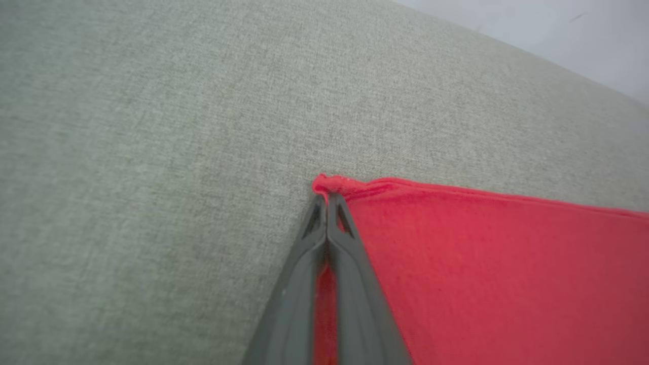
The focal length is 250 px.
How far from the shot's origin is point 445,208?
0.106 meters

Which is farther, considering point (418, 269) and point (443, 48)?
point (443, 48)

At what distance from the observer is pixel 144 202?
0.274ft

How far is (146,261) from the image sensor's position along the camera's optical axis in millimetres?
77

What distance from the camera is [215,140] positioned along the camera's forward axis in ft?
0.317

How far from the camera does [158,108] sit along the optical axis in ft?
0.322

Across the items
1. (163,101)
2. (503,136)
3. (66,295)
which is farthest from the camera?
(503,136)

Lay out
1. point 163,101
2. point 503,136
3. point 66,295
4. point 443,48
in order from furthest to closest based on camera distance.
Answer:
point 443,48
point 503,136
point 163,101
point 66,295

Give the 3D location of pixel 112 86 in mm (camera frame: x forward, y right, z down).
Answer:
(99, -86, -36)

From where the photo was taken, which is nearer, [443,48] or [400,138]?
[400,138]

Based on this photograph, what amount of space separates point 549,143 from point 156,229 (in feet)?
0.643

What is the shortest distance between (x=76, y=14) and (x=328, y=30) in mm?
126

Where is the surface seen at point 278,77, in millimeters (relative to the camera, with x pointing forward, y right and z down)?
(115, -20, -45)

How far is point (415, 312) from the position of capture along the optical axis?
0.283 ft

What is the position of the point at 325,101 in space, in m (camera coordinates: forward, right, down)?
(0.114, 0.002, -0.034)

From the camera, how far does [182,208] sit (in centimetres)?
8.5

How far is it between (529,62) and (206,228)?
233 millimetres

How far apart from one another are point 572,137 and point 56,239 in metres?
0.251

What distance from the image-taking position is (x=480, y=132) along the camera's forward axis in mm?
126

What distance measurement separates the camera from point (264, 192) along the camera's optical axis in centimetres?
9.2

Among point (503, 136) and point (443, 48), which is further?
point (443, 48)

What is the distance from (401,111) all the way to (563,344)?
0.389 feet

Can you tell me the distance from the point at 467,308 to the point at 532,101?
0.137 metres
